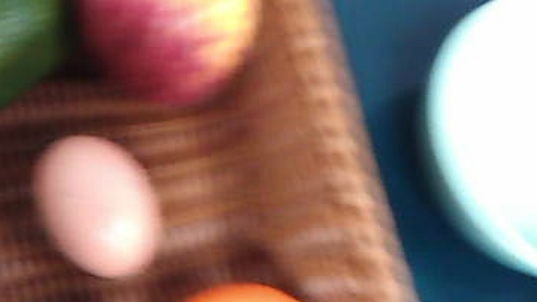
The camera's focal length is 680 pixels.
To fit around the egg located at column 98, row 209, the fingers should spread 0.045 metres.
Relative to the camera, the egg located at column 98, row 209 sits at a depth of 0.265 metres.
